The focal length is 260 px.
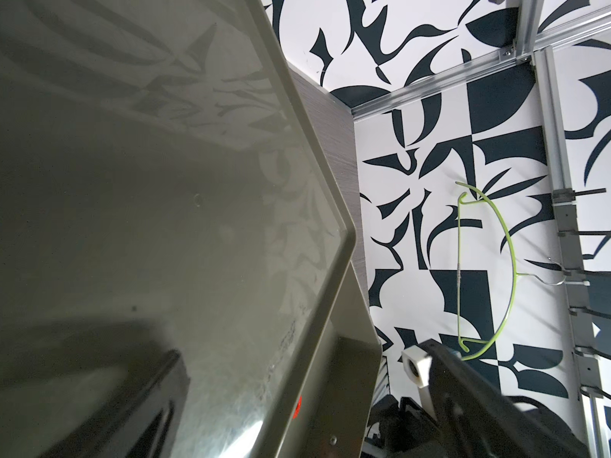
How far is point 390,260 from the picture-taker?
2.635 feet

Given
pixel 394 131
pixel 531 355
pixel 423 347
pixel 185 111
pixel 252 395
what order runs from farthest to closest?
1. pixel 394 131
2. pixel 531 355
3. pixel 423 347
4. pixel 252 395
5. pixel 185 111

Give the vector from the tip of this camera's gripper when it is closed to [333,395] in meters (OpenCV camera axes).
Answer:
(0.031, 0.122, 0.188)

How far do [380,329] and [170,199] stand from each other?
2.790 feet

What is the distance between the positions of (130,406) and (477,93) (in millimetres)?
849

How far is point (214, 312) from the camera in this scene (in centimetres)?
11.5

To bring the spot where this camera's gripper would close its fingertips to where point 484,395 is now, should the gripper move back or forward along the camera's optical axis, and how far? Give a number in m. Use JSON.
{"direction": "back", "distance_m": 0.026}

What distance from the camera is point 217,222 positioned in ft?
0.390

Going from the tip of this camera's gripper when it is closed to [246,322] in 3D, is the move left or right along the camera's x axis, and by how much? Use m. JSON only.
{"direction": "left", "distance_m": 0.029}

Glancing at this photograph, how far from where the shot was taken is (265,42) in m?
0.150

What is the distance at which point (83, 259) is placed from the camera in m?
0.079

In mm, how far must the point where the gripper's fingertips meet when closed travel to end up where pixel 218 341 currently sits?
43

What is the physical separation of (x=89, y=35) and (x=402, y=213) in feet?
2.569

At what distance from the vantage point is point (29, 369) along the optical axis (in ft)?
0.228

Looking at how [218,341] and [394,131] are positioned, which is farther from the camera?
[394,131]

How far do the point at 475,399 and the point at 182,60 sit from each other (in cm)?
15.4

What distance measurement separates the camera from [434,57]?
61.9 centimetres

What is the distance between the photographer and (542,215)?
23.17 inches

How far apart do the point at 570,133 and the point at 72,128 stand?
2.702ft

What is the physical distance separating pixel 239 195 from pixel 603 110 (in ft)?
2.600

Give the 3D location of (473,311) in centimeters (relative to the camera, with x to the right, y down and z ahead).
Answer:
(43.4, 19.9, 67.4)

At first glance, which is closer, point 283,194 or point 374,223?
point 283,194

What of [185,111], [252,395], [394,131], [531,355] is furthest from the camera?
[394,131]

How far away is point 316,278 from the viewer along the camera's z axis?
18.1 centimetres

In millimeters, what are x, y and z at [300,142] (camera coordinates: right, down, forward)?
(-3, -56, 174)

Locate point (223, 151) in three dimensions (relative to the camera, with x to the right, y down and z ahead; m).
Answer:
(-0.040, -0.036, 0.123)
